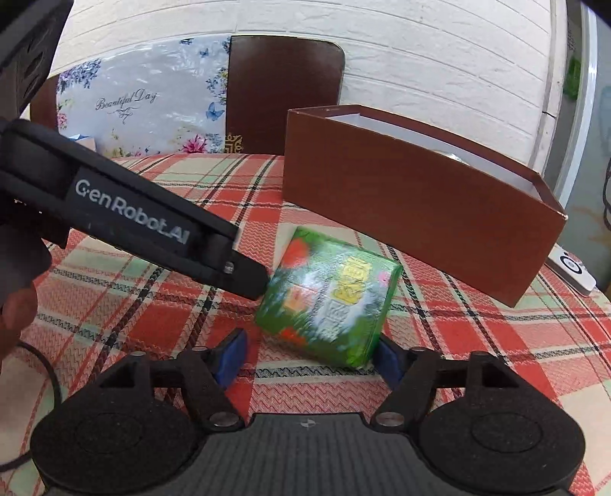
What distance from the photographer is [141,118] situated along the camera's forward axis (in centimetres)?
45.3

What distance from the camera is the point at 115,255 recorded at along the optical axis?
0.210 m

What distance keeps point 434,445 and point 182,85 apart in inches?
23.89

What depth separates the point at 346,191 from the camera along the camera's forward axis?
0.271 m

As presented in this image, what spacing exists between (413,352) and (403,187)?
17.6 centimetres

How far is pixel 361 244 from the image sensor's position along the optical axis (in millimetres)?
267

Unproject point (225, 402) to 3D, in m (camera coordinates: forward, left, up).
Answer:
(0.062, 0.021, -0.034)

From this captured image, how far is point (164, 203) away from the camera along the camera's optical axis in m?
0.067

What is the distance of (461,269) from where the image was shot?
237mm

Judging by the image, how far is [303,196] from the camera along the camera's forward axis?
0.309 metres

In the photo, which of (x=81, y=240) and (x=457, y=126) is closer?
(x=81, y=240)

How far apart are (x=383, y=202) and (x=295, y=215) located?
0.097m

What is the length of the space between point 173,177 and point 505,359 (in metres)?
0.449

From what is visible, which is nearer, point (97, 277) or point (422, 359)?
point (422, 359)

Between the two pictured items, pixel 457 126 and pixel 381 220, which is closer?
pixel 381 220

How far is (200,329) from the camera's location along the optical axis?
16.3 centimetres

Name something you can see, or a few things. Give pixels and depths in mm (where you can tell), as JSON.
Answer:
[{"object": "open brown box", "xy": [412, 214], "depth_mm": 240}, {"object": "white remote", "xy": [573, 271]}, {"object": "green printed packet", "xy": [328, 301], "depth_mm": 125}, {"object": "plaid tablecloth", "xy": [115, 317], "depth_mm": 156}]

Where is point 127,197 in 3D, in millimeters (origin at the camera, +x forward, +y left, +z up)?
(60, 47, 18)
